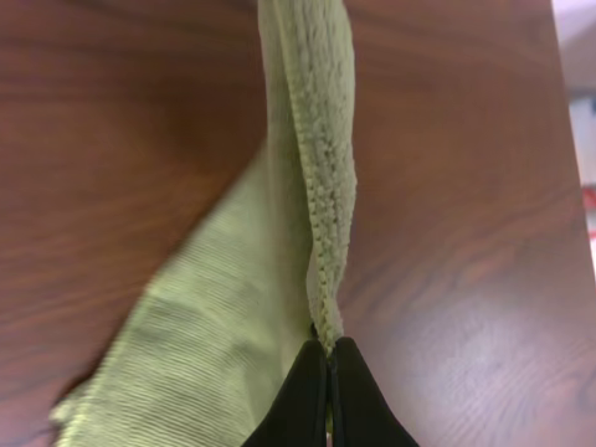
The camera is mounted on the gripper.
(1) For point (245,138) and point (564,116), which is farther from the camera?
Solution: point (564,116)
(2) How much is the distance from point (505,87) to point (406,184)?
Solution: about 197 millimetres
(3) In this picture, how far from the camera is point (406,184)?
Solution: about 349 millimetres
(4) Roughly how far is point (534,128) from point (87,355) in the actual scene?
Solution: about 491 millimetres
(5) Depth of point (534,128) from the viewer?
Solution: about 455 millimetres
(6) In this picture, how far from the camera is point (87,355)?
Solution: about 226 millimetres
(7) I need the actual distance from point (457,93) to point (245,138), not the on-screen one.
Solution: about 235 millimetres
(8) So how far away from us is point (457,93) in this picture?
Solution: about 389 millimetres
